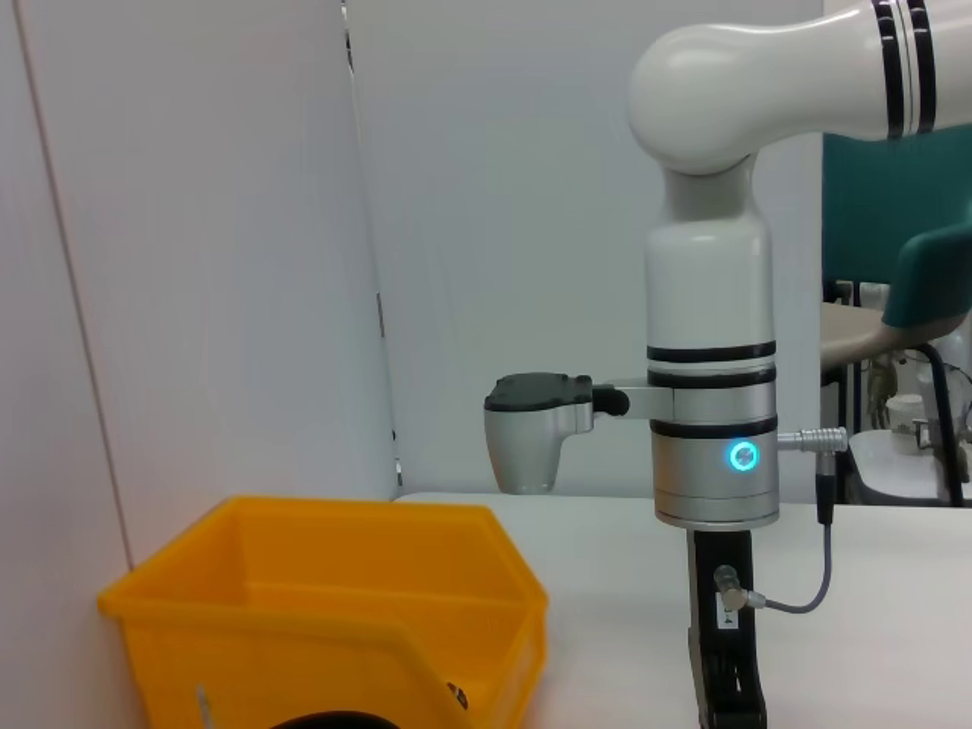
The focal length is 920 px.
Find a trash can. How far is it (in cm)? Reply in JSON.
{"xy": [328, 600], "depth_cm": 61.0}
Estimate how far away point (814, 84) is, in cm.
36.0
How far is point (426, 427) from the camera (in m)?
0.93
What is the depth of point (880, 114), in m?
0.36
